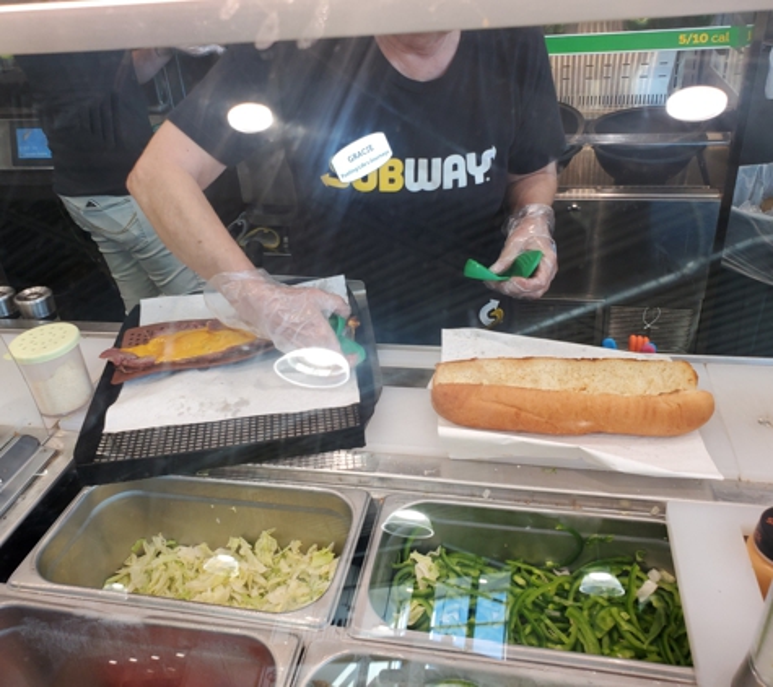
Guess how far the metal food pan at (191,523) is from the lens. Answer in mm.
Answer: about 967 mm
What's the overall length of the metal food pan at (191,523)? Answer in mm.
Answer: about 353 mm
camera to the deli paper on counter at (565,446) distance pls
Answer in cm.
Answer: about 88.8 cm
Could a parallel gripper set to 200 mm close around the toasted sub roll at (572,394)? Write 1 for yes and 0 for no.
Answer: 1
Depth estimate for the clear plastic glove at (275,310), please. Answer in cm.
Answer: about 101.5 cm
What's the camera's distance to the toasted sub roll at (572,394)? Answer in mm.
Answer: about 897 mm
